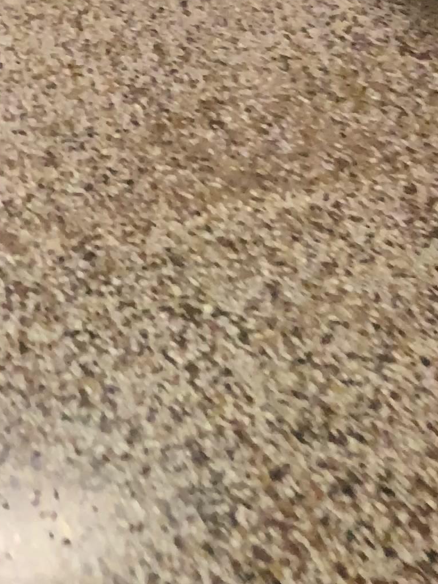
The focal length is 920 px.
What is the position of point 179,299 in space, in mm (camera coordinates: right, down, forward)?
(-76, 15, 1755)

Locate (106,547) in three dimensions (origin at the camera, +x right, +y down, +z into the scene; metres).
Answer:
(-0.17, 0.38, 1.33)

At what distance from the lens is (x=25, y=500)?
1379mm

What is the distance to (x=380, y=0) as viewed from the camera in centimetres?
280

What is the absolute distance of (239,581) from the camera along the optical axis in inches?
51.5

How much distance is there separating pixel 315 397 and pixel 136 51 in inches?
50.0

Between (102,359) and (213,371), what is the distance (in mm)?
199

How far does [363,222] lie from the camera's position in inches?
78.0

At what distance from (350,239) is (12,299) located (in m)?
0.71

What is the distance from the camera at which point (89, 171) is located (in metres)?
2.06

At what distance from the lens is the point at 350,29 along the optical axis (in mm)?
2647

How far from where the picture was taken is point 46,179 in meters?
2.02

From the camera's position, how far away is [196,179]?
2.06m

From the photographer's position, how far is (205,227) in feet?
6.34

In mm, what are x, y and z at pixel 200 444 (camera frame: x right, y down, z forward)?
(-30, 251, 1492)
